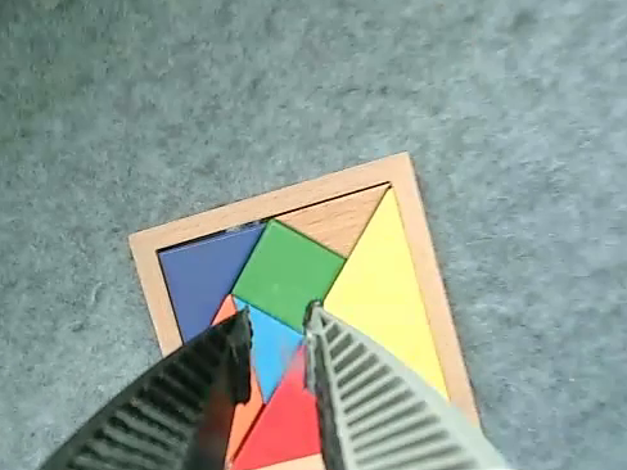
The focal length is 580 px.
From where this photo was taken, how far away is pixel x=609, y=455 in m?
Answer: roughly 0.24 metres
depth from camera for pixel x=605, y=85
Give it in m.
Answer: roughly 0.23 metres
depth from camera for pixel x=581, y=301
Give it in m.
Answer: roughly 0.24 metres
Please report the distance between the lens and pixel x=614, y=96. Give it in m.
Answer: roughly 0.23 metres
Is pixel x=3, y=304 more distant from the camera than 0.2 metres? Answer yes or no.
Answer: yes
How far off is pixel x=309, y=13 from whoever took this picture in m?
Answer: roughly 0.24 metres
